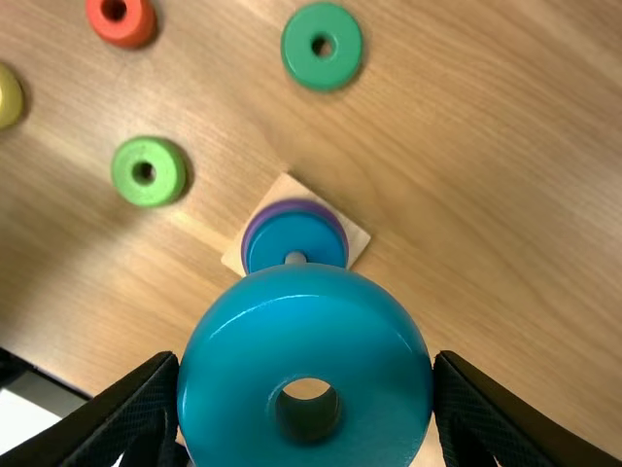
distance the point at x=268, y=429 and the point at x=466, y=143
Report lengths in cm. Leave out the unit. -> 27
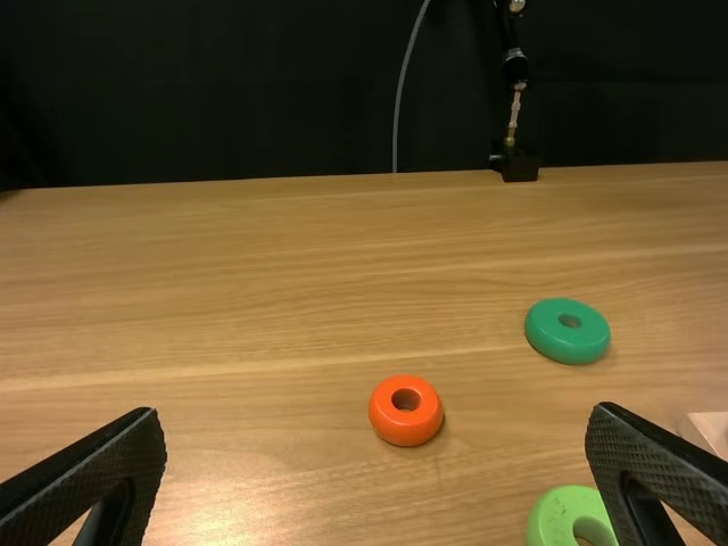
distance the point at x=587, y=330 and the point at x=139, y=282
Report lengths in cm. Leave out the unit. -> 37
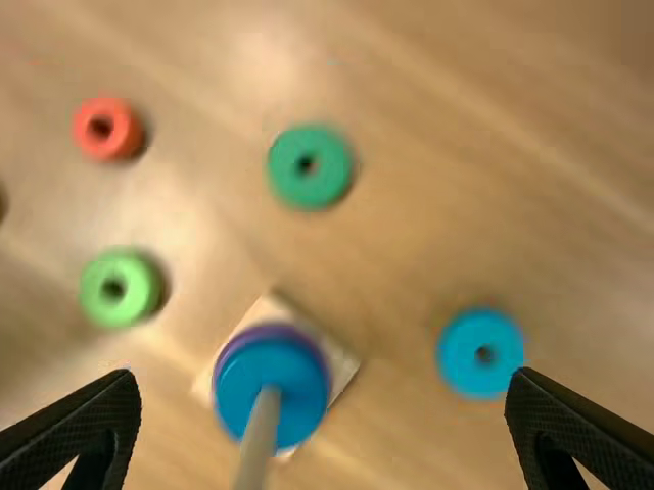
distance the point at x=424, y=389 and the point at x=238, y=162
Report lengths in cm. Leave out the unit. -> 21
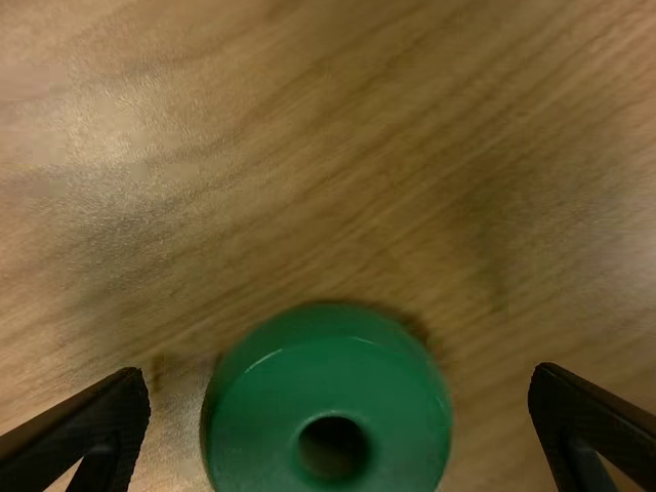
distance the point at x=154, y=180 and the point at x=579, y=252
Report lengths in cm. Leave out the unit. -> 11
